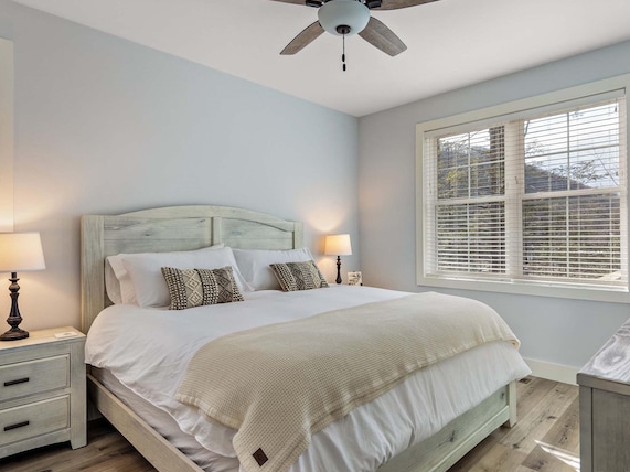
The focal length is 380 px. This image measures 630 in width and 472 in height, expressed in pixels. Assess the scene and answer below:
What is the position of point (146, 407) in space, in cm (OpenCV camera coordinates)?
(-82, 83, 181)

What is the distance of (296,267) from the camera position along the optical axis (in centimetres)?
329

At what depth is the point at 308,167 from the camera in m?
4.20

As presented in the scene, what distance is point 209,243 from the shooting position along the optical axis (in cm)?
323

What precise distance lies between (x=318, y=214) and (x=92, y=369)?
2.63 m

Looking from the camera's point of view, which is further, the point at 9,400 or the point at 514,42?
the point at 514,42

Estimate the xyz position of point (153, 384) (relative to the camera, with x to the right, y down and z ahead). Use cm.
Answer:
(-72, 66, 167)

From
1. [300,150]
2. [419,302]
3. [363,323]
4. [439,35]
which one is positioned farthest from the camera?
[300,150]

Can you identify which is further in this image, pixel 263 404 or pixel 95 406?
pixel 95 406

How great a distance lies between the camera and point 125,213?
2819 millimetres

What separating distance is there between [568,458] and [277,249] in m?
2.63

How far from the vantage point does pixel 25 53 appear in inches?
95.1

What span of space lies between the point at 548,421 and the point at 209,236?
278 centimetres

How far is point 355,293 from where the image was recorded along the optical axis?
115 inches

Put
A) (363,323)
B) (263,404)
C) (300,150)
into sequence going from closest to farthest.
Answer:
(263,404), (363,323), (300,150)

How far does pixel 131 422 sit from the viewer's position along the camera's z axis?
189 centimetres

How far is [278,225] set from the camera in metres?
3.78

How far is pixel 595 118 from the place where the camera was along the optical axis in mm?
3157

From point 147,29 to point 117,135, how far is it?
77 cm

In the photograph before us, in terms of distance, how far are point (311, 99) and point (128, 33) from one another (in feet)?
6.24

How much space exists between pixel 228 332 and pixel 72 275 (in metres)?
1.49

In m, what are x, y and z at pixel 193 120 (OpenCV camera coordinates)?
(-1.03, -0.97, 3.24)

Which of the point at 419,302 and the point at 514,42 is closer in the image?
the point at 419,302
